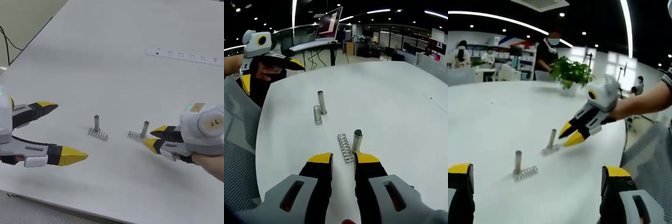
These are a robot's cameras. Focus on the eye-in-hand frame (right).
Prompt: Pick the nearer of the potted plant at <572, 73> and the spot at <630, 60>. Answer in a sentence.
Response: In this photo, of the potted plant at <572, 73> and the spot at <630, 60>, the one closer to the camera is the potted plant at <572, 73>.

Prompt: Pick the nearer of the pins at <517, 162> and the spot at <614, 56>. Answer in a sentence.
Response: In this photo, of the pins at <517, 162> and the spot at <614, 56>, the one closer to the camera is the pins at <517, 162>.

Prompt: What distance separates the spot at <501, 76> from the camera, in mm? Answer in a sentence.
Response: From where the picture was taken, the spot at <501, 76> is about 2513 millimetres away.

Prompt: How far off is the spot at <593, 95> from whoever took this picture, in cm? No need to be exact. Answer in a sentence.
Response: In camera coordinates, the spot at <593, 95> has a depth of 26 centimetres.

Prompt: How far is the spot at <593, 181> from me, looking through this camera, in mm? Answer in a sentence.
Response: The spot at <593, 181> has a depth from the camera of 218 millimetres.

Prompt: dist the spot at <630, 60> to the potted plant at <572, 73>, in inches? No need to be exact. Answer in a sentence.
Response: The distance separating the spot at <630, 60> and the potted plant at <572, 73> is roughly 168 inches.

